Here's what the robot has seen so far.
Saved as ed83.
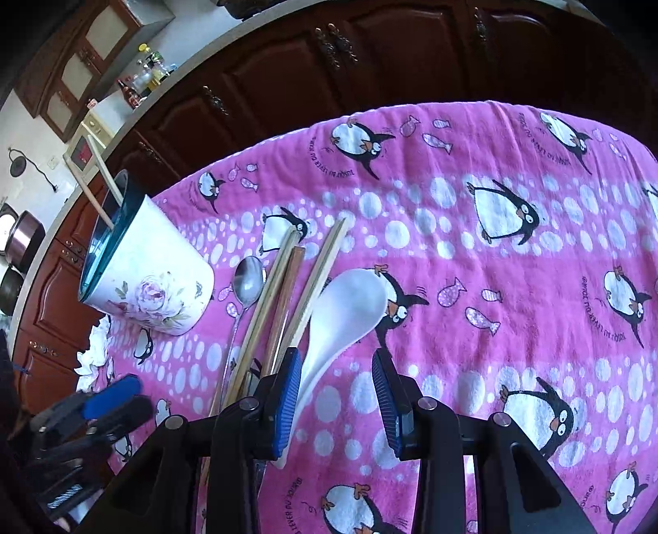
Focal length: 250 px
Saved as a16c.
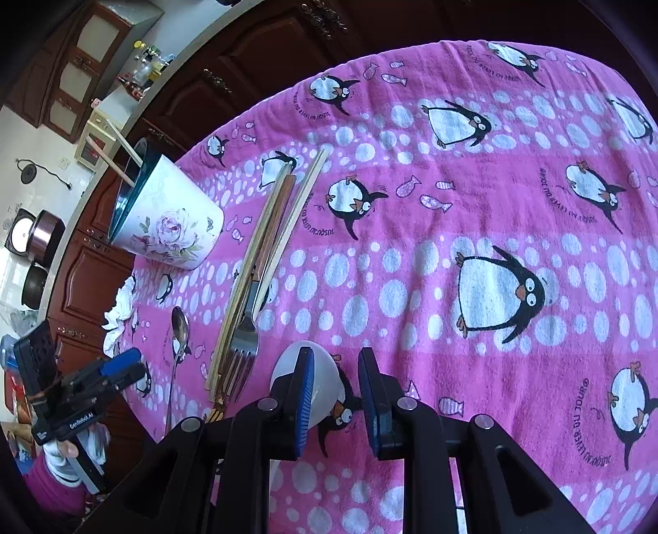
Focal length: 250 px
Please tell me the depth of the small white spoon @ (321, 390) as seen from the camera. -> 13.5 centimetres, roughly.
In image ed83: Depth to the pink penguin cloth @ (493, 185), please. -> Roughly 15.0 centimetres from the viewpoint.
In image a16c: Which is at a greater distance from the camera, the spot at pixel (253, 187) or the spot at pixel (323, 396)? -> That's the spot at pixel (253, 187).
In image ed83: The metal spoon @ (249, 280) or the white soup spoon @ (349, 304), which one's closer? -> The white soup spoon, I think.
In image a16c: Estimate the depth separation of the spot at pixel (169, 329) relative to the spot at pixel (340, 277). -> That's about 9.6 centimetres.
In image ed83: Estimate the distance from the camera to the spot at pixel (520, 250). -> Roughly 13.5 centimetres.
